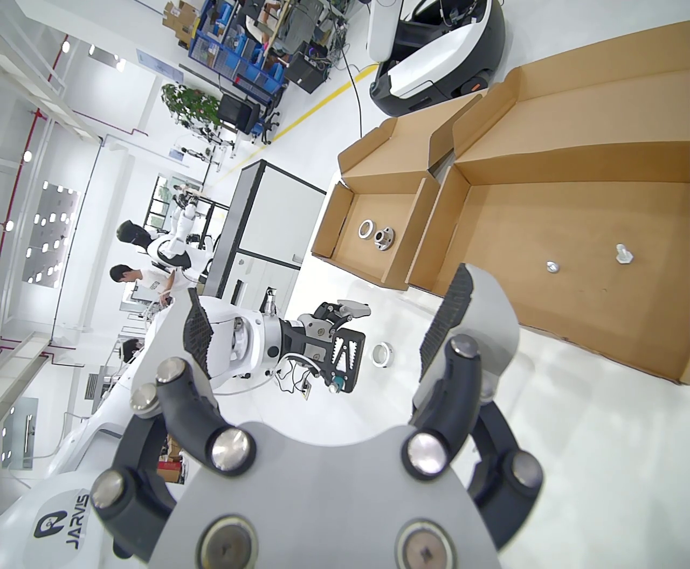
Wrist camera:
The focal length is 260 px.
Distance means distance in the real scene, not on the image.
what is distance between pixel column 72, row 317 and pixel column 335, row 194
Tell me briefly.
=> It comes to 6.74 metres.
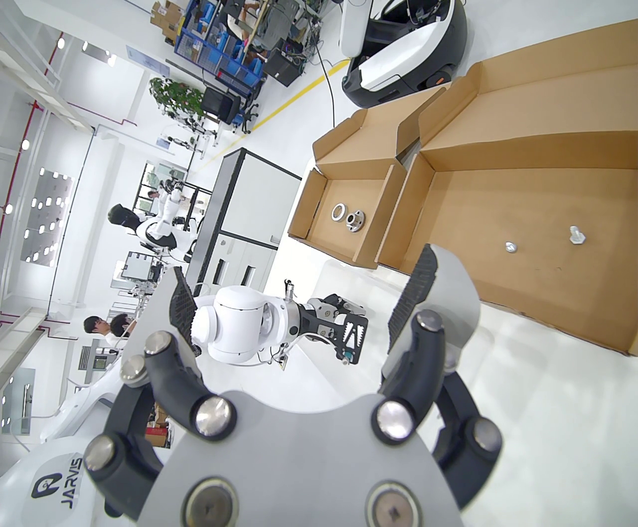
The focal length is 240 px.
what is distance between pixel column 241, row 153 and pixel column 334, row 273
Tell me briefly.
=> It comes to 0.68 metres.
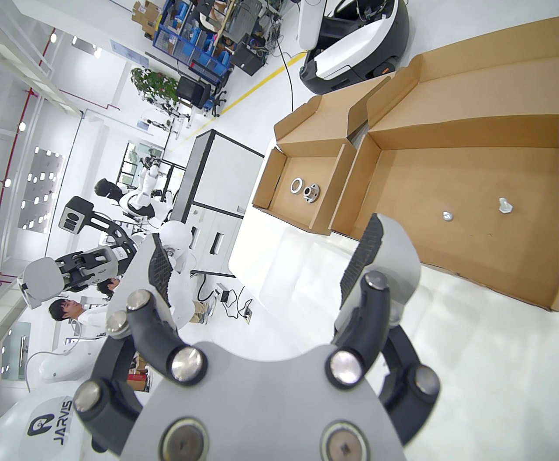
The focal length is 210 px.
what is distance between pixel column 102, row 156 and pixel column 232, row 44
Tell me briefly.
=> It comes to 4.22 metres.
